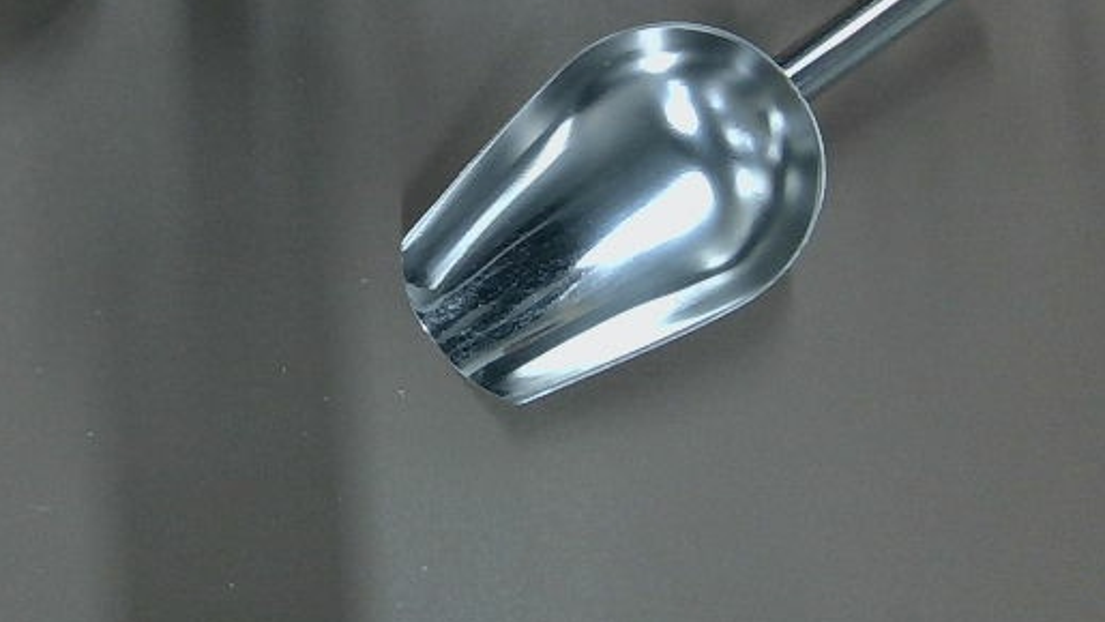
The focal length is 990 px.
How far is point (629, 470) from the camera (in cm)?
35.2
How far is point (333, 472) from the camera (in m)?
0.36
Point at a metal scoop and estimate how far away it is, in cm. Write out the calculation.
Location: (649, 191)
Opposite edges: (690, 25), (801, 247)
Apparent size = √((801 - 690)² + (247 - 25)²) = 248 px
Real size ≈ 7.9 cm
Distance from the camera = focal length · real size / apparent size = 990 · 7.9 / 248 = 31.5 cm
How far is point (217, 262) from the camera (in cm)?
36.3
